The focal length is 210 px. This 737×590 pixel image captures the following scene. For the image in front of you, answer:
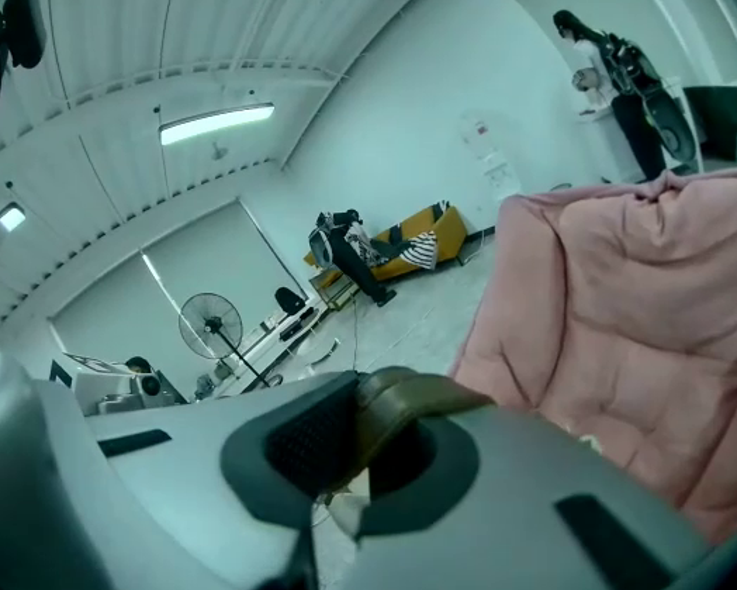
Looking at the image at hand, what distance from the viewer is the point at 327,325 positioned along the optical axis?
9.858ft

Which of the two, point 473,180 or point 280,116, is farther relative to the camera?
point 280,116

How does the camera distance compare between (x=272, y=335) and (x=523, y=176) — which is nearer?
(x=523, y=176)

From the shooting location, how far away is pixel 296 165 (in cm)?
311.5

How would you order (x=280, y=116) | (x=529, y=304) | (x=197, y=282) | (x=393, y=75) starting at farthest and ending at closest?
(x=197, y=282) > (x=280, y=116) > (x=393, y=75) > (x=529, y=304)

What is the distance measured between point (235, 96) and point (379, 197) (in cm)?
212.0

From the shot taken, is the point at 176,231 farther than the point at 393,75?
Yes

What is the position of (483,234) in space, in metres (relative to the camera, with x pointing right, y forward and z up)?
(1.354, 2.274, 0.685)

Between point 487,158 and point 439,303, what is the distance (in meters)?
1.418

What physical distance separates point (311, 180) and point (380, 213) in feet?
4.481

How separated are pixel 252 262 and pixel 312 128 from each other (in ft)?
7.564

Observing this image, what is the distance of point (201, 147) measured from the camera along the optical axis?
1.749 m

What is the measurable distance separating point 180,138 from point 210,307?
1713mm

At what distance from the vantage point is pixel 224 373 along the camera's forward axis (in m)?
2.449

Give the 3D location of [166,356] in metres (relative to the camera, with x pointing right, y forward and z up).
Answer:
(-2.596, 2.086, -0.882)

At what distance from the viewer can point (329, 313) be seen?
346.8cm

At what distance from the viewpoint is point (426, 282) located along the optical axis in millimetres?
2388

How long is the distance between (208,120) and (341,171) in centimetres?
189.5

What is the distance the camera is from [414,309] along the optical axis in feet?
6.817

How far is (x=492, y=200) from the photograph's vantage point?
1986 mm

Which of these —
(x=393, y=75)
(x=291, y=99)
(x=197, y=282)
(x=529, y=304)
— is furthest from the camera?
(x=197, y=282)

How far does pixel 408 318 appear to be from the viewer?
78.58 inches

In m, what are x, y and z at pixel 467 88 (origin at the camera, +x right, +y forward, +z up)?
(0.993, 1.392, 1.945)
